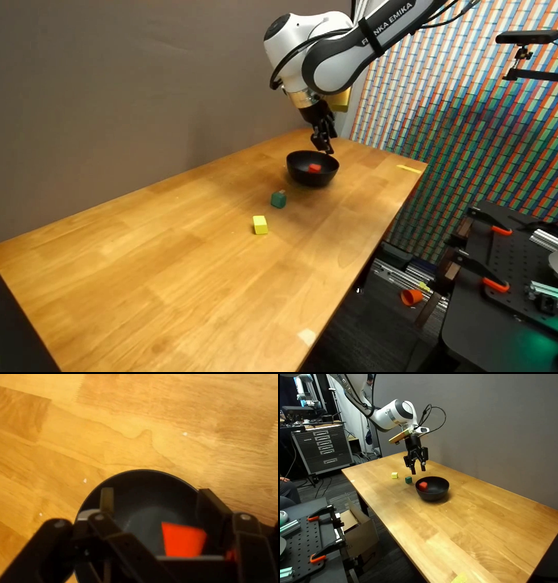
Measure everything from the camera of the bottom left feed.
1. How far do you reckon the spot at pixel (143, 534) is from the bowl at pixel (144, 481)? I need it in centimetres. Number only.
7
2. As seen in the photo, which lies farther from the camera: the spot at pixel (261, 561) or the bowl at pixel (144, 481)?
bowl at pixel (144, 481)
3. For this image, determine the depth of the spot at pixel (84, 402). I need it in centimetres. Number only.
39
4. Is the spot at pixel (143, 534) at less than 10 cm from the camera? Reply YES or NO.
NO.
